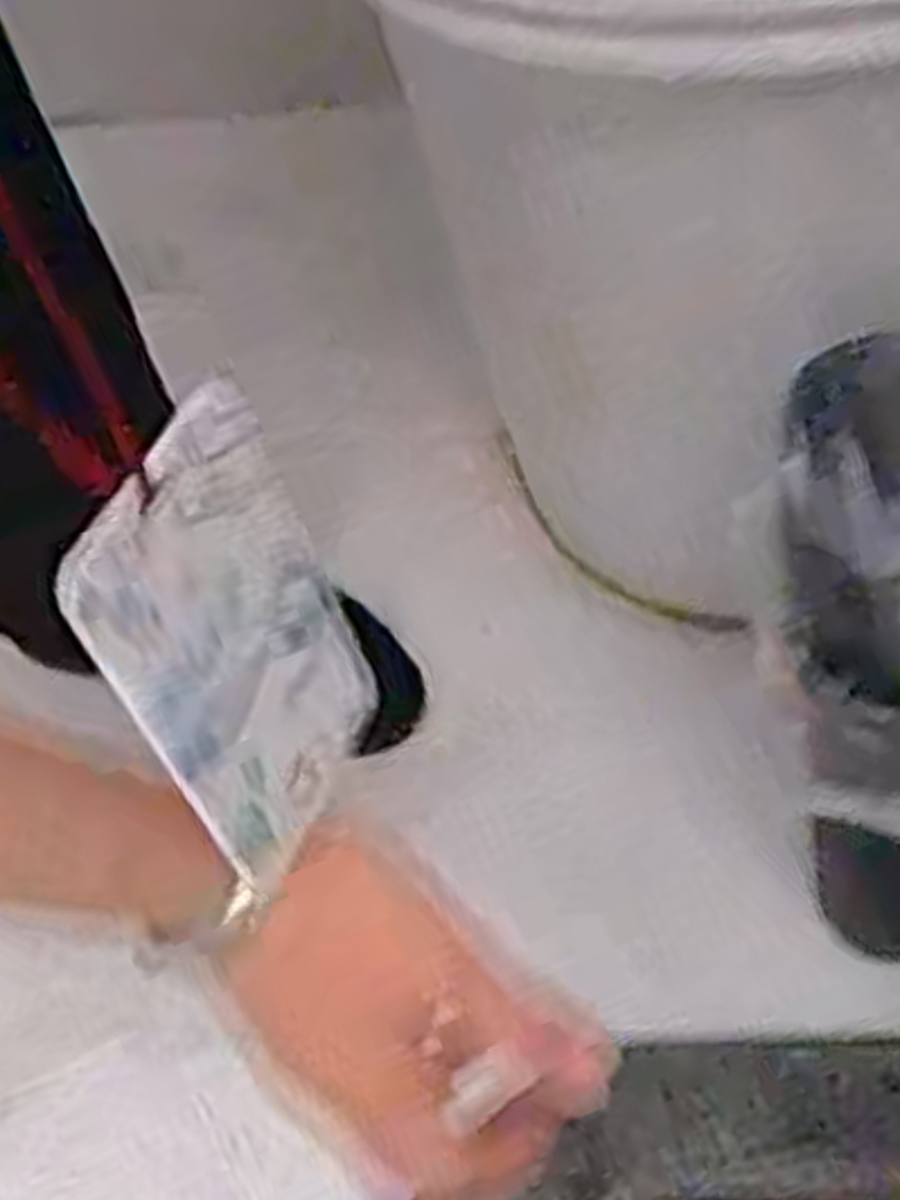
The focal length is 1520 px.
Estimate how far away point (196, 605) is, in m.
0.34
